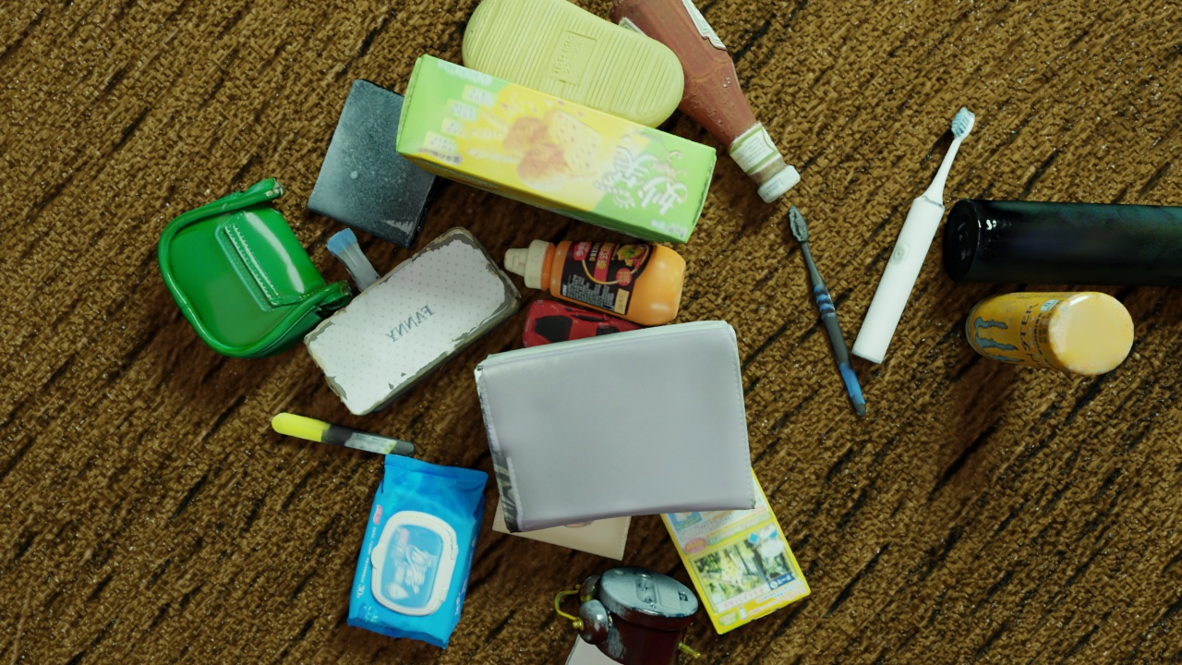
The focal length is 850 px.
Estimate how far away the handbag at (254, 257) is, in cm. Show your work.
Opposite edges: (201, 206), (294, 345)
True span ≈ 13.8 cm
Apparent span = √((294 − 201)² + (345 − 206)²) = 167 px
Depth = focal length × true span / apparent span = 850 × 13.8 / 167 = 70.2 cm
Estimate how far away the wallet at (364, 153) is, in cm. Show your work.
Opposite edges: (401, 96), (351, 227)
True span ≈ 11.8 cm
Apparent span = √((401 − 351)² + (227 − 96)²) = 140 px
Depth = focal length × true span / apparent span = 850 × 11.8 / 140 = 71.6 cm
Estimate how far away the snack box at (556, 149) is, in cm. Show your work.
Opposite edges: (402, 104), (705, 203)
True span ≈ 23.8 cm
Apparent span = √((705 − 402)² + (203 − 104)²) = 319 px
Depth = focal length × true span / apparent span = 850 × 23.8 / 319 = 63.4 cm
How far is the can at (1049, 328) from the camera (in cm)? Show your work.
Opposite edges: (965, 333), (1133, 333)
True span ≈ 12.8 cm
Apparent span = 1133 − 965 = 168 px
Depth = focal length × true span / apparent span = 850 × 12.8 / 168 = 64.8 cm
